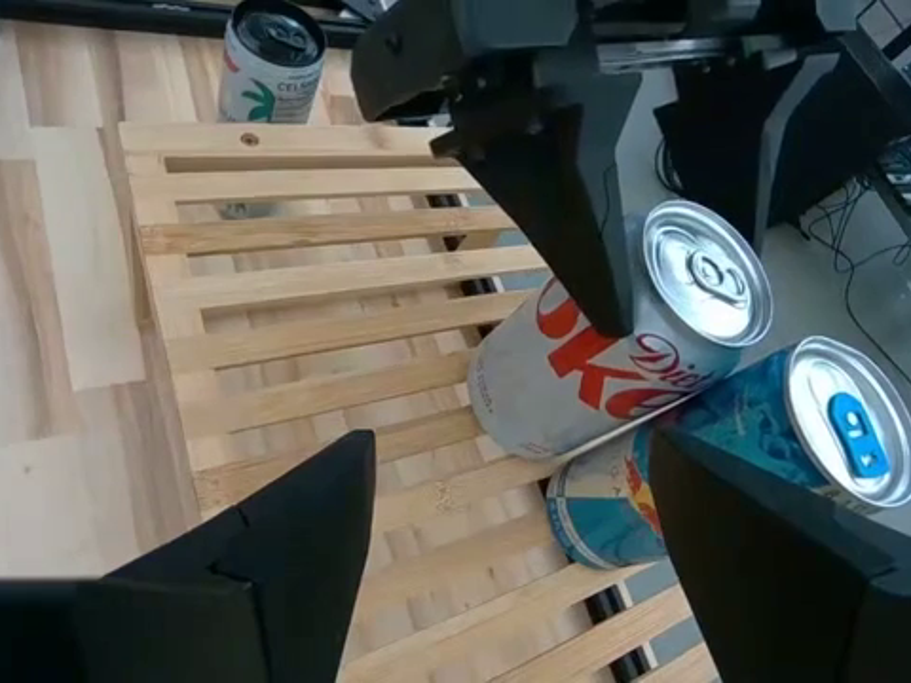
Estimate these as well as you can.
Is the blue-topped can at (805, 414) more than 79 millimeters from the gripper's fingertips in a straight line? yes
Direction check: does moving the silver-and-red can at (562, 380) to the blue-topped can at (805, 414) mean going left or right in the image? right
